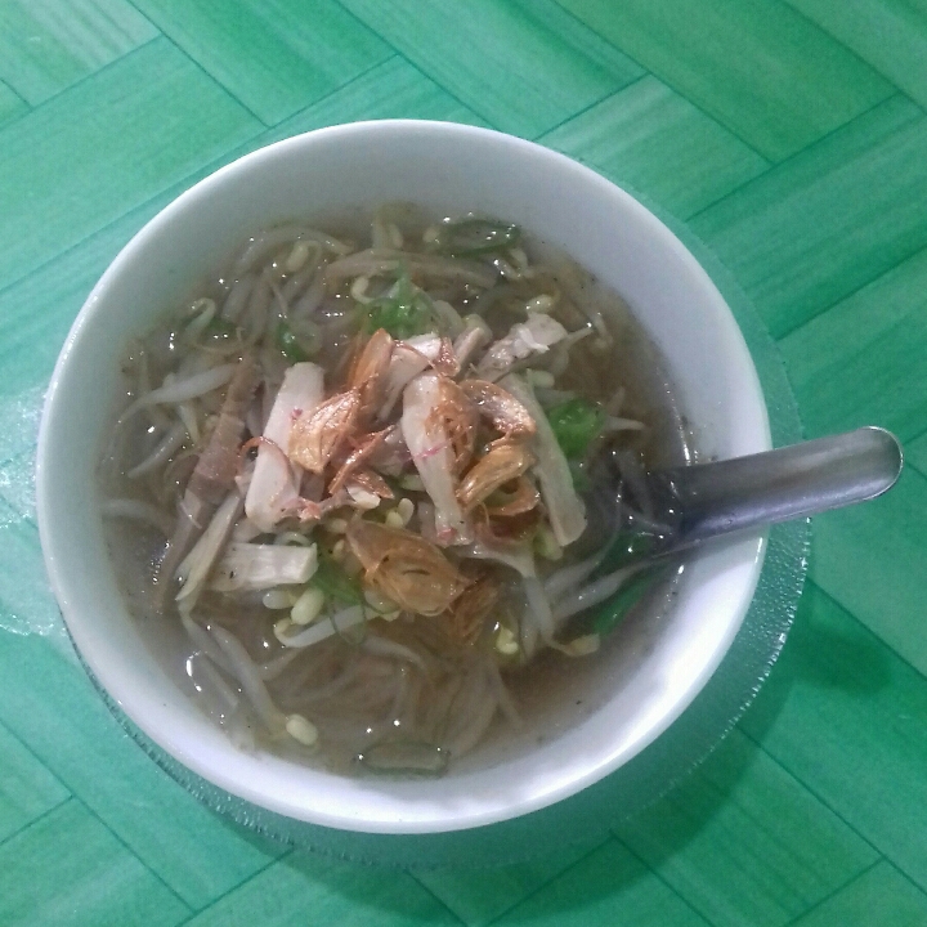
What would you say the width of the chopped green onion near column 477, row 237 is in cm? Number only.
0.9
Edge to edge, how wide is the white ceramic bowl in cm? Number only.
16.2
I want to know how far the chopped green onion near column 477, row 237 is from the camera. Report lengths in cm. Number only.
33.9
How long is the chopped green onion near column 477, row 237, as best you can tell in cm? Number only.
2.0
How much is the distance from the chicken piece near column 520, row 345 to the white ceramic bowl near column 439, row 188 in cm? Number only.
4.1
